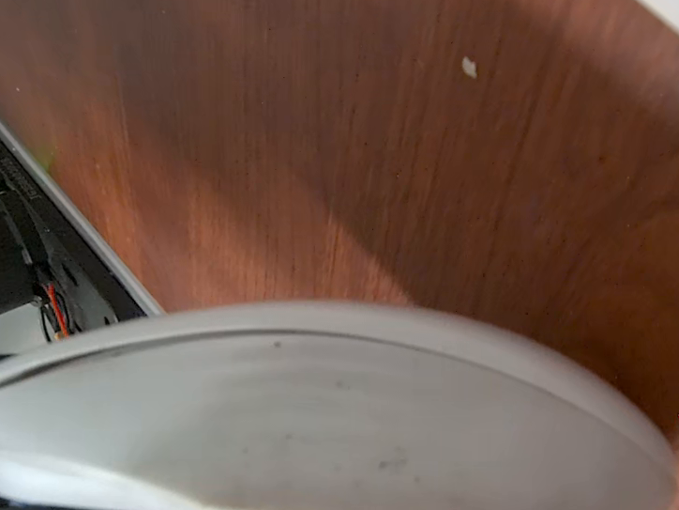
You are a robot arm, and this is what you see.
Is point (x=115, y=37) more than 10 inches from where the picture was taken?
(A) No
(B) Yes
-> A
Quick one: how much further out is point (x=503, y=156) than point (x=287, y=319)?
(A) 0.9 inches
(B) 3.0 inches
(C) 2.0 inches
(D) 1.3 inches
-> A
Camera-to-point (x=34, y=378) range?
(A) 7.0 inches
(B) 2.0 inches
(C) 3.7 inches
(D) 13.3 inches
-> C
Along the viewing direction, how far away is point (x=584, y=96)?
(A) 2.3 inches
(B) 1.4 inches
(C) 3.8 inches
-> C
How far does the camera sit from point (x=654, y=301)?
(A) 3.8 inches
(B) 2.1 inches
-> A
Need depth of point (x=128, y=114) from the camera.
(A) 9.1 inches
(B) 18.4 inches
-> A
